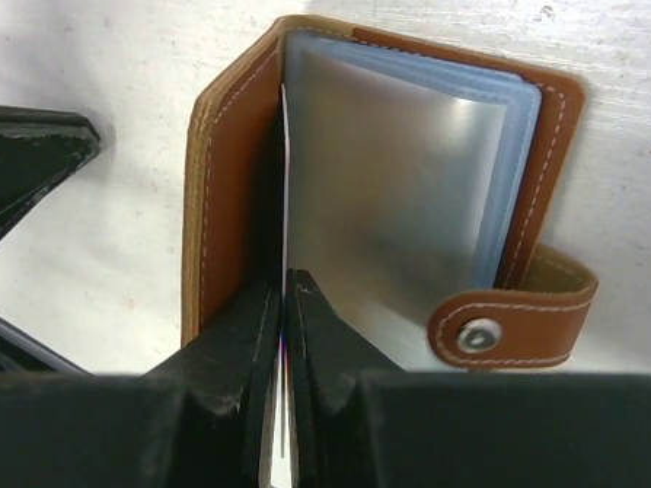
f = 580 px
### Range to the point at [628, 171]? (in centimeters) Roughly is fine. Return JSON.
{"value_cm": 13}

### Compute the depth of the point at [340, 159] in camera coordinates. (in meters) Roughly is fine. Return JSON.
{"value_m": 0.15}

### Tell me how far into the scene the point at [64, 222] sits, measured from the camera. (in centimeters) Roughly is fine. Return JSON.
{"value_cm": 27}

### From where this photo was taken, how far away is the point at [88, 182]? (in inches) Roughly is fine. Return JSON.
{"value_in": 10}

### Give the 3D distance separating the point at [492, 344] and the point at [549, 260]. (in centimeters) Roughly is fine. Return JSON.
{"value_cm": 3}

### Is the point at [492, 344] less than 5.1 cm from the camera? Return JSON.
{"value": false}

